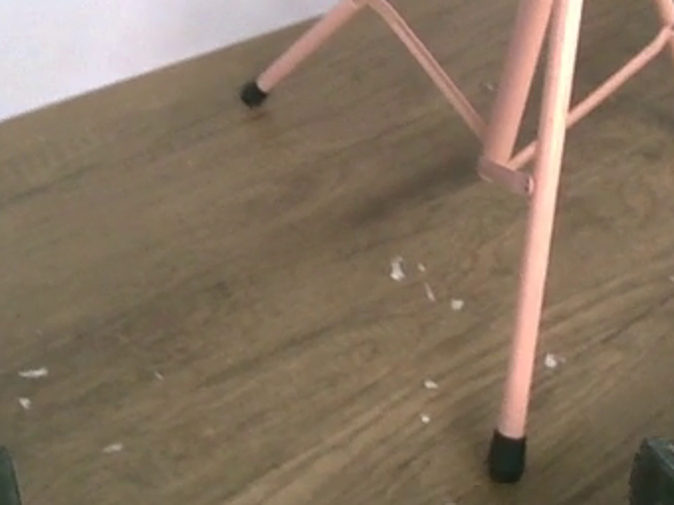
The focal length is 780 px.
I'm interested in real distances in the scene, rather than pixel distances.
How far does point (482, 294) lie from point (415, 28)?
312 mm

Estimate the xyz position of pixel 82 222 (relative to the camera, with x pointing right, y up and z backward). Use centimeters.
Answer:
(-17.7, 2.1, -53.4)

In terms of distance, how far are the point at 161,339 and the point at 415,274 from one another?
0.554 ft

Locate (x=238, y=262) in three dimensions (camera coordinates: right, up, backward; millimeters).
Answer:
(-65, -6, -518)

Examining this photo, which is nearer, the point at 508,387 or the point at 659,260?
the point at 508,387

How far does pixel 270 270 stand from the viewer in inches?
20.25

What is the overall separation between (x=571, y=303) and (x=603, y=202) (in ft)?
0.34

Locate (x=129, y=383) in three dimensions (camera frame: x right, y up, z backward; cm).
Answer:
(-12.0, -7.5, -45.2)

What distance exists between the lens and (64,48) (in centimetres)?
59.2

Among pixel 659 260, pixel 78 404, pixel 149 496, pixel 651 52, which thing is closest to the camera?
pixel 149 496

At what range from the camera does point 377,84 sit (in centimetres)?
65.5

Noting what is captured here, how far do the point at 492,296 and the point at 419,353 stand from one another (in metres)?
0.07

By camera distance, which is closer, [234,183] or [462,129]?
[234,183]

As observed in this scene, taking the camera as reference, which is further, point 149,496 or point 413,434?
point 413,434

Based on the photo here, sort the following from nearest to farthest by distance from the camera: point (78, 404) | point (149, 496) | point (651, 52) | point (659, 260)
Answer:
point (149, 496) → point (78, 404) → point (651, 52) → point (659, 260)

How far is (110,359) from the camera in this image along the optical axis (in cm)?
46.3

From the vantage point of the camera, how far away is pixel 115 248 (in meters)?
0.52

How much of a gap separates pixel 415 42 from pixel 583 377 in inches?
9.50

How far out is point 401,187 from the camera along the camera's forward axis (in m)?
0.57

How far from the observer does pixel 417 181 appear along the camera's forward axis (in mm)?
579

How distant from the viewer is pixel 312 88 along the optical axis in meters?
0.65

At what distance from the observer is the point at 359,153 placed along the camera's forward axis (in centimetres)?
59.5

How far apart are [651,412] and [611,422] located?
0.085ft
